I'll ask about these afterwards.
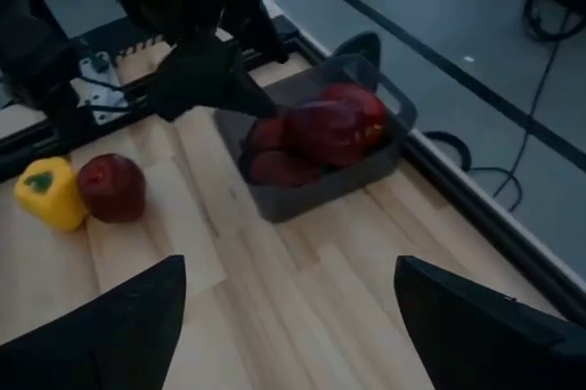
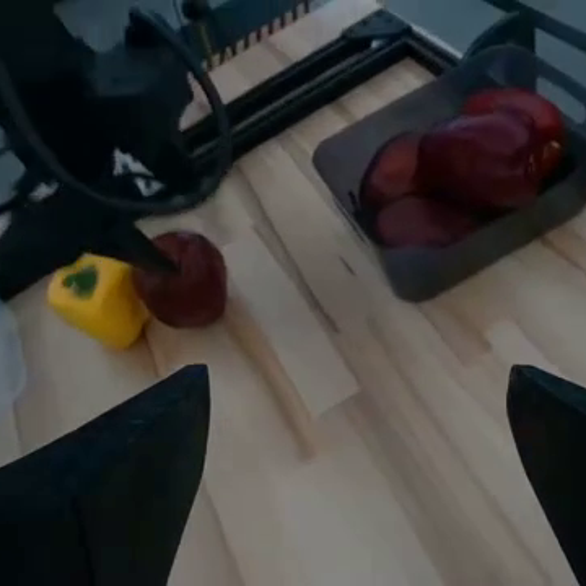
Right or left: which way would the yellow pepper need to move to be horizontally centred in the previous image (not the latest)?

right

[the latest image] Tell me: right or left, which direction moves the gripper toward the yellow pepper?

left

